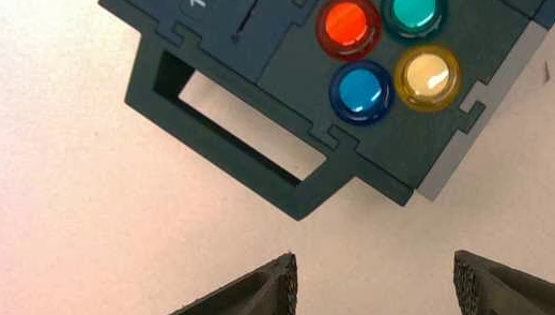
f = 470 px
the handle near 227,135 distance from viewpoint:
26.4cm
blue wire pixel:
Blue wire not visible
